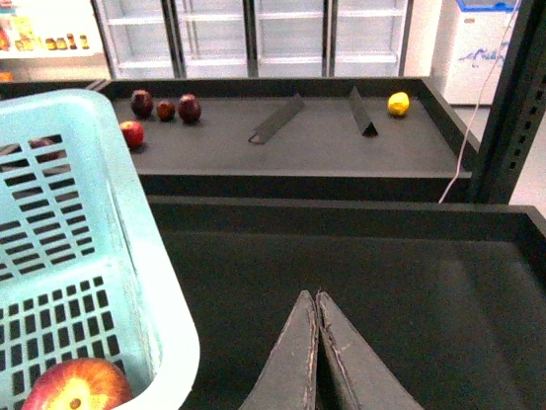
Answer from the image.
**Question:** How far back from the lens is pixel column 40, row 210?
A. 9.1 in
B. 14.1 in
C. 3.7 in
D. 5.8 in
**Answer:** B.

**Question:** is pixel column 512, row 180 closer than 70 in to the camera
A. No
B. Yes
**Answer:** B.

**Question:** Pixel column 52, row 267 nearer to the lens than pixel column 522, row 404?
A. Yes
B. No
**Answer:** A.

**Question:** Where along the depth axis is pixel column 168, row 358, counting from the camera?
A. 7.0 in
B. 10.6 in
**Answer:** A.

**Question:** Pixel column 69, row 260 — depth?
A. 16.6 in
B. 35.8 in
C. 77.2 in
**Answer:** A.

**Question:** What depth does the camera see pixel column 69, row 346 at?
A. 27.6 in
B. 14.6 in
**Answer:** B.

